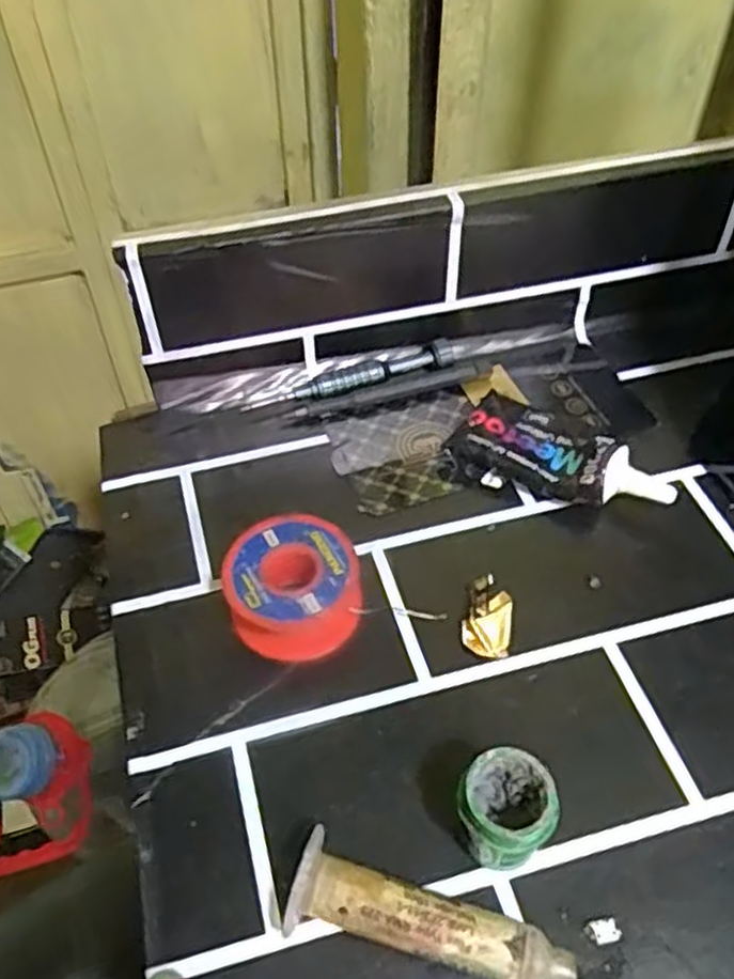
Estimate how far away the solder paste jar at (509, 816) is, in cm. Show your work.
Opposite edges: (509, 745), (509, 871)
Physical size parallel to the image plane ~ 4.1 cm
Size in the image = 871 - 745 = 126 px
Focal length ~ 800 px
Depth = focal length * physical size / size in the image = 800 * 4.1 / 126 = 26.0 cm
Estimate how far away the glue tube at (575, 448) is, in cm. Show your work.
Opposite edges: (449, 436), (677, 495)
Physical size parallel to the image plane ~ 10.8 cm
Size in the image = sqrt((677 - 449)**2 + (495 - 436)**2) = 236 px
Depth = focal length * physical size / size in the image = 800 * 10.8 / 236 = 36.6 cm
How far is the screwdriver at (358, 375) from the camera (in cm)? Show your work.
Opposite edges: (285, 397), (452, 350)
Physical size parallel to the image plane ~ 9.0 cm
Size in the image = sqrt((452 - 285)**2 + (397 - 350)**2) = 173 px
Depth = focal length * physical size / size in the image = 800 * 9.0 / 173 = 41.6 cm
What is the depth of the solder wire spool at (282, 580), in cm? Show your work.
Opposite edges: (291, 513), (292, 664)
Physical size parallel to the image plane ~ 6.1 cm
Size in the image = sqrt((292 - 291)**2 + (664 - 513)**2) = 151 px
Depth = focal length * physical size / size in the image = 800 * 6.1 / 151 = 32.3 cm
